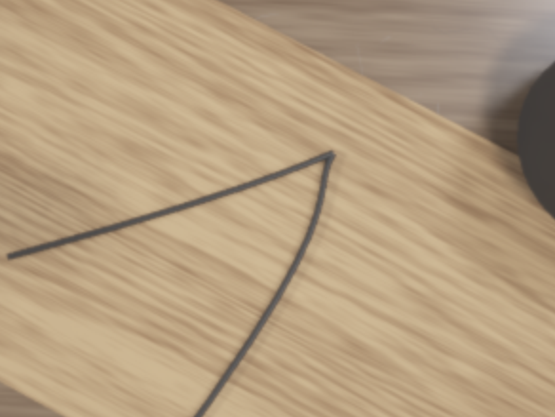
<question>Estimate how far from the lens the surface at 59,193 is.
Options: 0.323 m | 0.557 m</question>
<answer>0.323 m</answer>
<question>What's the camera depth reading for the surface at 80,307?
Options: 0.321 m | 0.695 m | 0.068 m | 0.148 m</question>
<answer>0.321 m</answer>
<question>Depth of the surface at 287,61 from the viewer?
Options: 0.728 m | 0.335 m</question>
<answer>0.335 m</answer>
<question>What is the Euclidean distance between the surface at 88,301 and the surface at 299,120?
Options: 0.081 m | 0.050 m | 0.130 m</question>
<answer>0.130 m</answer>
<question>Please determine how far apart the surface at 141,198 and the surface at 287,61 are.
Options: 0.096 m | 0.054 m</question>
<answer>0.096 m</answer>
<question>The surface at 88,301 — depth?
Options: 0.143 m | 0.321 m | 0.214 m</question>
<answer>0.321 m</answer>
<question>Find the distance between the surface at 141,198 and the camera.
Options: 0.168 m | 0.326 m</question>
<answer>0.326 m</answer>
